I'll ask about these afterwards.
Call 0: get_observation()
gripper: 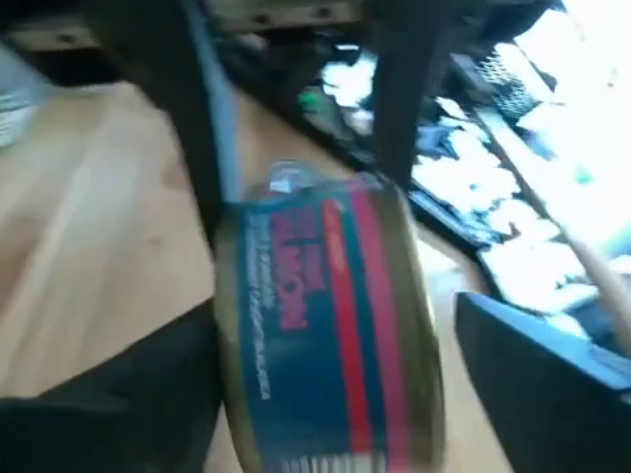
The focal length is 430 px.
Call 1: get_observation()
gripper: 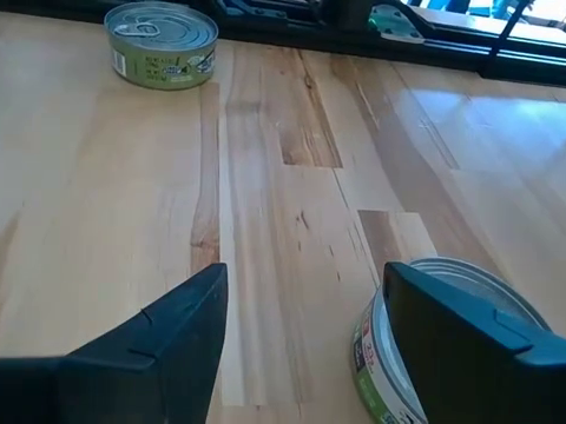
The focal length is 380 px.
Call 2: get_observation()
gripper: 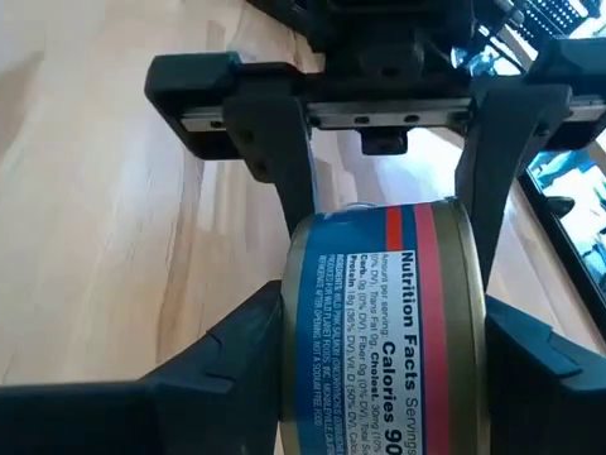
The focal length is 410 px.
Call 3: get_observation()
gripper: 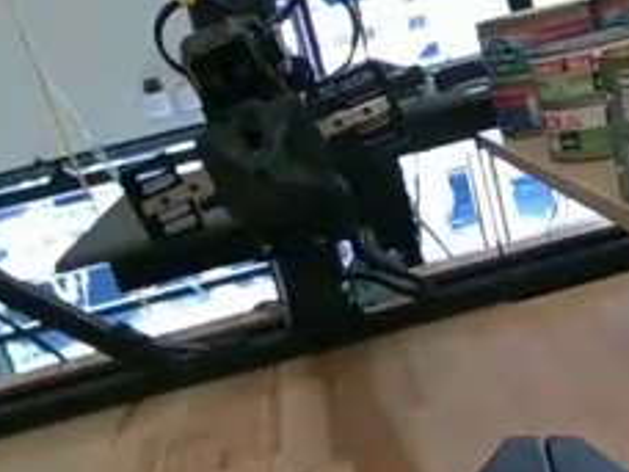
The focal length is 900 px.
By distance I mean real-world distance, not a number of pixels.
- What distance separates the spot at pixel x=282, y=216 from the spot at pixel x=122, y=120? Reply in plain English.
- Straight-line distance, the spot at pixel x=282, y=216 to the spot at pixel x=122, y=120: 105.8in.
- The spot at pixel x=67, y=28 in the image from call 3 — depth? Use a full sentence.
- The depth of the spot at pixel x=67, y=28 in the image from call 3 is 129.0in.
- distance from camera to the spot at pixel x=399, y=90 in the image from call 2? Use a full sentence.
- Along the camera's viewing axis, the spot at pixel x=399, y=90 in the image from call 2 is 6.0in out.
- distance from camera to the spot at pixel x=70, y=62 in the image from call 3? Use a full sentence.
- The depth of the spot at pixel x=70, y=62 in the image from call 3 is 129.6in.
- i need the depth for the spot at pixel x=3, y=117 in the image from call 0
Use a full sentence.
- In camera coordinates, the spot at pixel x=3, y=117 in the image from call 0 has a depth of 7.1in.
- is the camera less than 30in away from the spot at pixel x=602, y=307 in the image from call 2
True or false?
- true
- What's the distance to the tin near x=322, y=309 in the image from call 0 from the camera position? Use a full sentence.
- The picture puts the tin near x=322, y=309 in the image from call 0 at a depth of 3.2in.
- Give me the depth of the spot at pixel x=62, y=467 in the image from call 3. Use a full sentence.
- The distance between the camera and the spot at pixel x=62, y=467 in the image from call 3 comes out to 26.4in.
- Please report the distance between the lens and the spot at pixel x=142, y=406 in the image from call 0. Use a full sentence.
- The spot at pixel x=142, y=406 in the image from call 0 appears at a camera distance of 2.4in.
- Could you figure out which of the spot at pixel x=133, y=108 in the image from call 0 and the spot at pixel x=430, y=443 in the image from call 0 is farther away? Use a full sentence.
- Out of the spot at pixel x=133, y=108 in the image from call 0 and the spot at pixel x=430, y=443 in the image from call 0, the one further from the camera is the spot at pixel x=133, y=108 in the image from call 0.
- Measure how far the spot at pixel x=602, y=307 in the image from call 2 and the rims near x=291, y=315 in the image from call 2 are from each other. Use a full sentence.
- The distance of the spot at pixel x=602, y=307 in the image from call 2 from the rims near x=291, y=315 in the image from call 2 is about 21.1in.
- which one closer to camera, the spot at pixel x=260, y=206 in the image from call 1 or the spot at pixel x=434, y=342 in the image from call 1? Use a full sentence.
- Of the spot at pixel x=260, y=206 in the image from call 1 and the spot at pixel x=434, y=342 in the image from call 1, the shallower in depth is the spot at pixel x=434, y=342 in the image from call 1.
